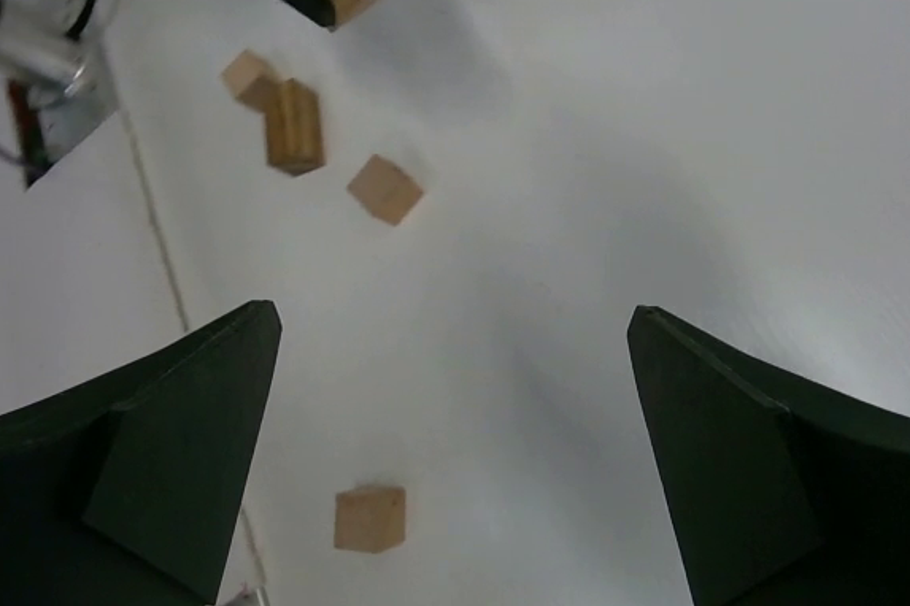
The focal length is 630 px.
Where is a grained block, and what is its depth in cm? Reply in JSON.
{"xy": [294, 135], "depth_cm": 42.7}
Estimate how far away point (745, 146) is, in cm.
33.1
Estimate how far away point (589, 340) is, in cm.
34.3
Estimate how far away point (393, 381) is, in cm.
38.6
